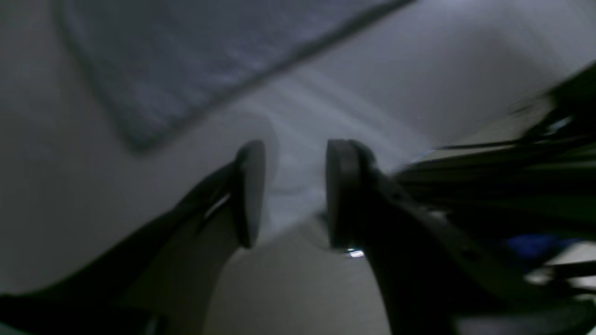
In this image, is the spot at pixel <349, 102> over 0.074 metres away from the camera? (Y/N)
Y.
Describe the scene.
A dark gripper with two fingers reaches in from the bottom of a blurry, dim view of a pale grey surface. A dark blue-grey piece of what looks like fabric lies on the surface at the top. Dark, indistinct items are off to the right, beyond the edge of the surface.
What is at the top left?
Dark blue-grey material, probably cloth
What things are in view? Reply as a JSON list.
["gripper fingers", "pale grey surface", "dark blue-grey cloth-like item", "dark blurry items"]
